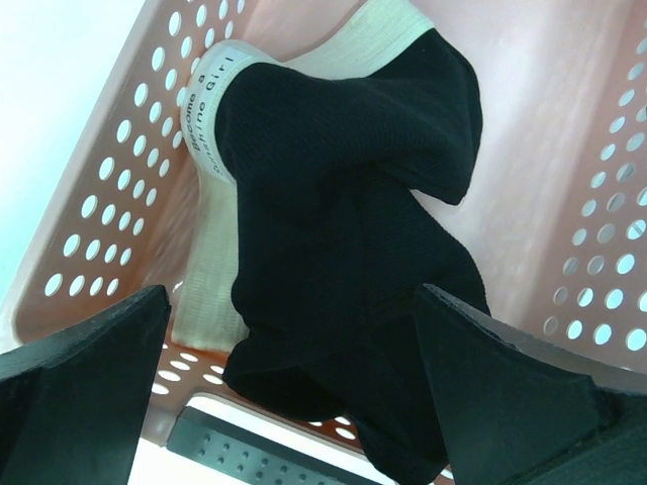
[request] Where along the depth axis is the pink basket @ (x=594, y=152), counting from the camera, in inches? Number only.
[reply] 9.0
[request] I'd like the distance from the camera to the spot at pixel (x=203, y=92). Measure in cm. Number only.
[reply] 16.7
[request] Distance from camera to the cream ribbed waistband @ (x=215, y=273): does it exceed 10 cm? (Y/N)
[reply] Y
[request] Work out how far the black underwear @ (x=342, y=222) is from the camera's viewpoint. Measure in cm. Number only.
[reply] 16.1
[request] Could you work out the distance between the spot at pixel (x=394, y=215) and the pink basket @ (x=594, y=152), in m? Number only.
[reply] 0.119
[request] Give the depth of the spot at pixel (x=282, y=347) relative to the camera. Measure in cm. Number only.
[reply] 15.4
